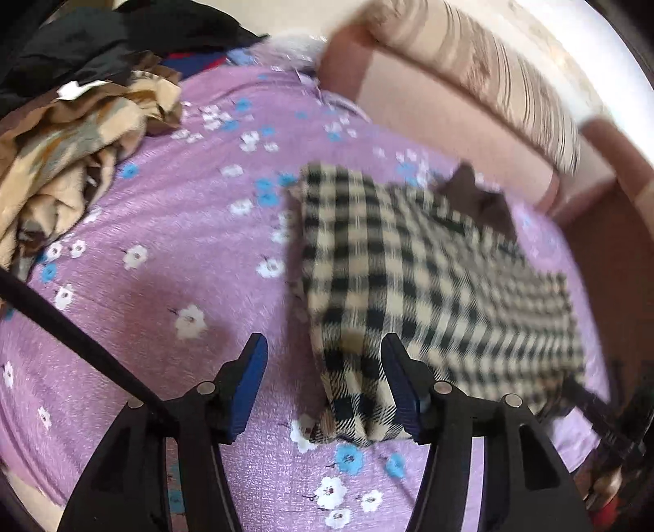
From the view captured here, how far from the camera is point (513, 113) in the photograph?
1.245 ft

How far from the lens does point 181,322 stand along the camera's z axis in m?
0.157

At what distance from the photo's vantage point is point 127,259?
0.163 metres

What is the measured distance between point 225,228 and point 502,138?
652 mm

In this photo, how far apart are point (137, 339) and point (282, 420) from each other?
117 millimetres

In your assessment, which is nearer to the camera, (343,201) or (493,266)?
(343,201)

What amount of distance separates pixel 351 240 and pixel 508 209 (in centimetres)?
33.9

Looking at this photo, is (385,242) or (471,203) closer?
(385,242)

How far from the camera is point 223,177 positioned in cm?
23.9

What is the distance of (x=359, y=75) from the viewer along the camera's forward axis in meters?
0.404

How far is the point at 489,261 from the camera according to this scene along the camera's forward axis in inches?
10.67

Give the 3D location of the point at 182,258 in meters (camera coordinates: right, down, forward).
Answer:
(-0.116, -0.012, 0.182)

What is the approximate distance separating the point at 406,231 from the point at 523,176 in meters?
0.607

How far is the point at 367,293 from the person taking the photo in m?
0.167

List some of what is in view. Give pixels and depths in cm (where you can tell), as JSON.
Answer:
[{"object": "pink headboard", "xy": [429, 123], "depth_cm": 45.6}, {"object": "bed", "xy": [184, 254], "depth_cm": 18.4}, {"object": "striped cushion", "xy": [511, 82]}]

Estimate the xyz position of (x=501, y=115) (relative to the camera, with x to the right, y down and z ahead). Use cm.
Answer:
(41.8, -37.3, 39.6)

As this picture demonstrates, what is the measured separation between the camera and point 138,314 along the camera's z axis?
0.482 feet

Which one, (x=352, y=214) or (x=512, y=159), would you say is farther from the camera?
(x=512, y=159)
